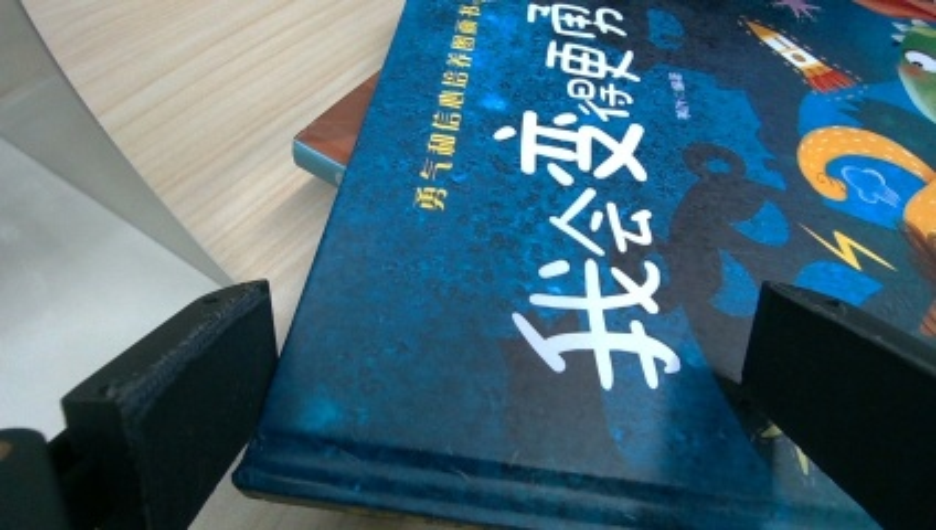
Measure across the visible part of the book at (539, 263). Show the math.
Real span: about 13.3 cm
Opposite edges: (314, 263), (926, 263)
Span in the image = 926 - 314 = 612 px
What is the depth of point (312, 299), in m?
0.088
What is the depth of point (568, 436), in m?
0.079
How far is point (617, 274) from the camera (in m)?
0.097
